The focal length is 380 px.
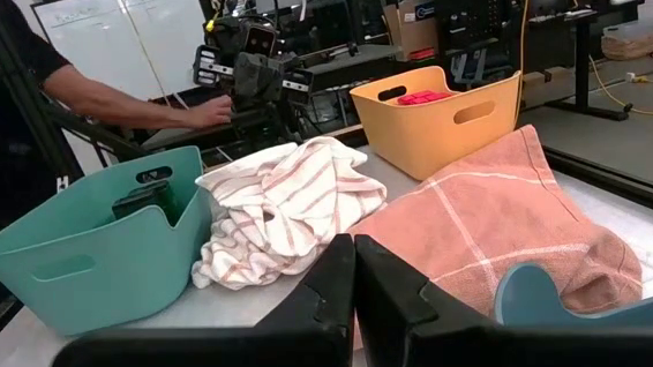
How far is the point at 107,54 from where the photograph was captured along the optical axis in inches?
109.01

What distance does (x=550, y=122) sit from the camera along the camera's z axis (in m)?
2.636

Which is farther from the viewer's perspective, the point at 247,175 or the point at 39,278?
the point at 247,175

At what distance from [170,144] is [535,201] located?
36.49 inches

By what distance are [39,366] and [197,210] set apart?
22.4 centimetres

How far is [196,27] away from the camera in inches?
111.03

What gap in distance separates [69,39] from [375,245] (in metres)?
3.400

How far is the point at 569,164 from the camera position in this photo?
46.0 centimetres

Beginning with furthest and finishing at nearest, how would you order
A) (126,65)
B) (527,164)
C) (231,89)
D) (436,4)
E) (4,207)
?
(126,65) > (436,4) > (4,207) > (231,89) > (527,164)

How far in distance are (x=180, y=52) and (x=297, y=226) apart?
9.412 ft

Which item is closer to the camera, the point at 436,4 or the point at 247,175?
the point at 247,175

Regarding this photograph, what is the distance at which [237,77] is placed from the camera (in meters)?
0.543

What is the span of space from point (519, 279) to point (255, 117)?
1.897 ft

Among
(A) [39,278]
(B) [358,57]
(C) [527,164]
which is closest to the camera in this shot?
(A) [39,278]

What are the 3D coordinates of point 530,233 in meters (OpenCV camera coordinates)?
(0.162, 0.040, 0.299)

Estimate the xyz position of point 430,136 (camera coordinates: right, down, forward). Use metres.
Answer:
(0.134, -0.060, 0.486)

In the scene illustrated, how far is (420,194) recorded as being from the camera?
430 millimetres

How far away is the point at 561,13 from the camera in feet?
6.695

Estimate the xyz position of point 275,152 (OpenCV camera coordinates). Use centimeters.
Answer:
(-7.1, -4.2, 51.4)

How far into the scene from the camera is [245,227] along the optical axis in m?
0.414

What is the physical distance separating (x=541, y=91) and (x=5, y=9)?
10.053ft

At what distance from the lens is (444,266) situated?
29.2cm

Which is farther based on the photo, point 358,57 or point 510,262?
point 358,57
